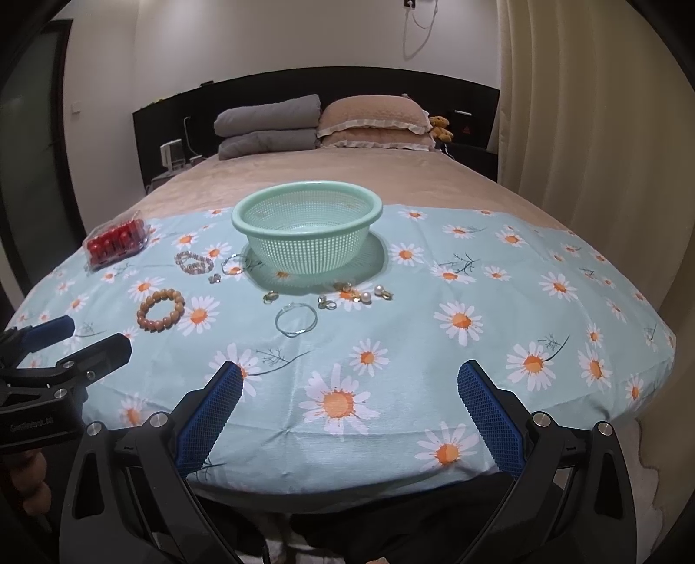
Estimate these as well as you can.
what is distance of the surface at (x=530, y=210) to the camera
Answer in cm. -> 63.1 centimetres or so.
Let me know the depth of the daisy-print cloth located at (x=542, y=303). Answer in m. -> About 0.283 metres from the camera.
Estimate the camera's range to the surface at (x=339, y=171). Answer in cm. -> Maybe 82.2 centimetres.
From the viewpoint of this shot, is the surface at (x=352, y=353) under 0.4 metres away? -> Yes
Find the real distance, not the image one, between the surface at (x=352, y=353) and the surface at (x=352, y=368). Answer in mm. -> I get 15 millimetres.
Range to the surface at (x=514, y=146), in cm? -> 127.2 centimetres.
